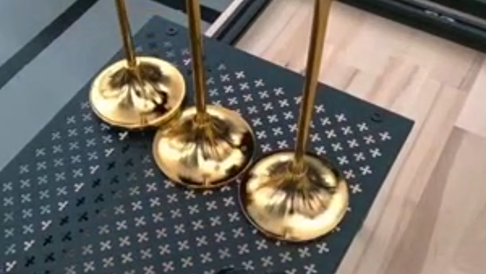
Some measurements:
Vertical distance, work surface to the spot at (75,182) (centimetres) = 14
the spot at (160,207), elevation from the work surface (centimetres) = 14
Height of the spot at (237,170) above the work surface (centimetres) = 14
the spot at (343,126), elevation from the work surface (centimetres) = 14
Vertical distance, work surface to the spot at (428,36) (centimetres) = 0
